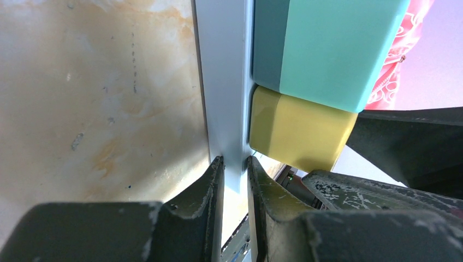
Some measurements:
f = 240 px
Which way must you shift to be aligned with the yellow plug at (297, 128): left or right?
My answer: right.
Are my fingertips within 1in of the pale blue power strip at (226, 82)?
no
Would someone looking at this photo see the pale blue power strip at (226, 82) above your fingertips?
Yes.
